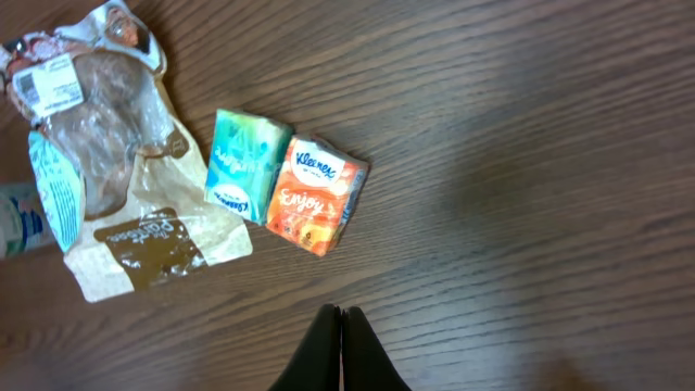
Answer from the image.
1. Estimate how far from the lens pixel (154, 134) is.
~0.290 meters.
2. If I'm looking through this camera, how far away is pixel (390, 19)?
~0.230 meters.
3. Range to pixel (611, 302)?
~0.226 meters.
4. Pixel (656, 161) and pixel (17, 218): how much farther off is the second one?
~0.107 meters.
